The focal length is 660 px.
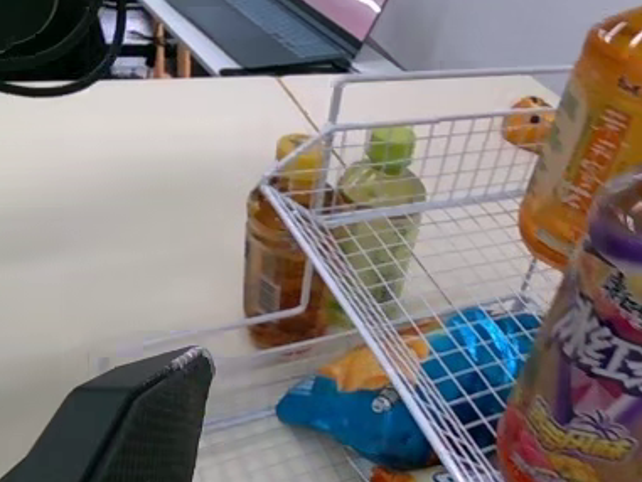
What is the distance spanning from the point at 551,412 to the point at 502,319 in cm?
17.3

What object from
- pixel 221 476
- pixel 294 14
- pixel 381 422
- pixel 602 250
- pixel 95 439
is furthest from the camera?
pixel 294 14

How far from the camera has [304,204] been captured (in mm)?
365

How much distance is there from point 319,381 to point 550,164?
17.4cm

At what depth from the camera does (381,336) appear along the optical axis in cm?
25.2

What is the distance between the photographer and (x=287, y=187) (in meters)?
0.372

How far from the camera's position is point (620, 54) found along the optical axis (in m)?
0.269

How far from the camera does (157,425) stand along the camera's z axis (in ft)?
0.262

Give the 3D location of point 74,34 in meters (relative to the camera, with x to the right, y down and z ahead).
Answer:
(-0.112, -0.094, 0.327)

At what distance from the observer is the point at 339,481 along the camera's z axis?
0.373 meters

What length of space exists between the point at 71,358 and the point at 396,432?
233 mm

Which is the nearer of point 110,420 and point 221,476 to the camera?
point 110,420

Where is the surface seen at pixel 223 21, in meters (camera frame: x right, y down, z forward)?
(-0.168, -0.383, 1.224)

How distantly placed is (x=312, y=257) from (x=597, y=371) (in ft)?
0.437

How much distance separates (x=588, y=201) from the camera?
0.298 m

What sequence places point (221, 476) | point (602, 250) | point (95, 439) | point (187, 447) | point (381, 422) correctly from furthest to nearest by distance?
point (221, 476), point (381, 422), point (602, 250), point (187, 447), point (95, 439)

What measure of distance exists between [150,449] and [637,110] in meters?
0.257

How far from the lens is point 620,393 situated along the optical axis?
170mm

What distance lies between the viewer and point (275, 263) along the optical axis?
0.407m

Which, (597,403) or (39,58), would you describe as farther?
(39,58)

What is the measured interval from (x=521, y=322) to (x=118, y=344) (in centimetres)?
25.9

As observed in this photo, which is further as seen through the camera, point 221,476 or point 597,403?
point 221,476

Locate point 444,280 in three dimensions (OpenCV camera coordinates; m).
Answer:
(0.102, 0.033, 0.540)
